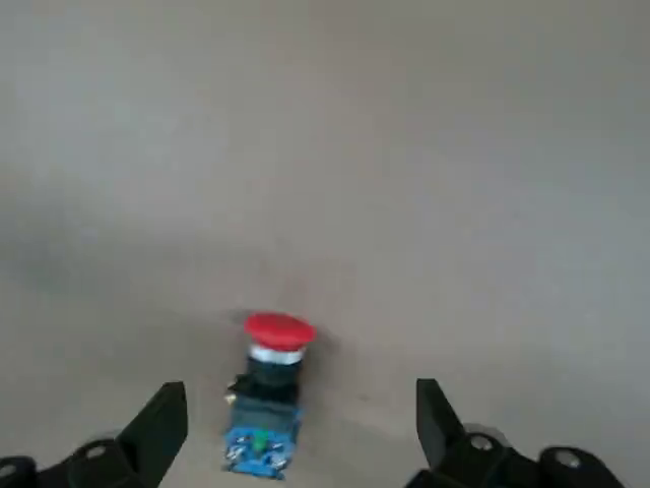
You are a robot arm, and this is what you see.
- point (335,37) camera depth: 9 inches
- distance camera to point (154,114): 9 inches
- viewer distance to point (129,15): 9 inches
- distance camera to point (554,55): 9 inches
